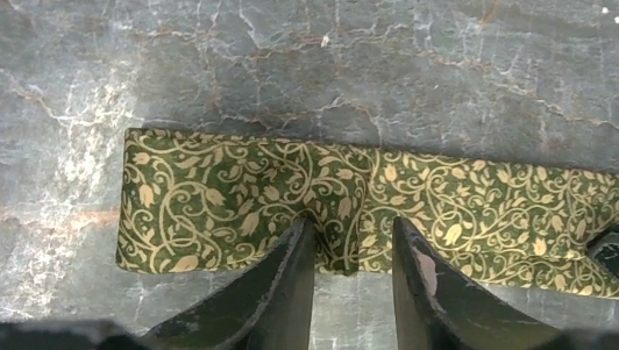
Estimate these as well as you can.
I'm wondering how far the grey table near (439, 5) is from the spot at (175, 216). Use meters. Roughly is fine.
0.11 m
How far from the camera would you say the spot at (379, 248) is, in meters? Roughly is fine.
0.17 m
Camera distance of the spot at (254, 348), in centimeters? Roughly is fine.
7 cm
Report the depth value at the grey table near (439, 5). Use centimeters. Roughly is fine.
17 cm
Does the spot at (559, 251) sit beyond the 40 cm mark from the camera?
No
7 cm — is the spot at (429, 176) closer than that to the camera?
No
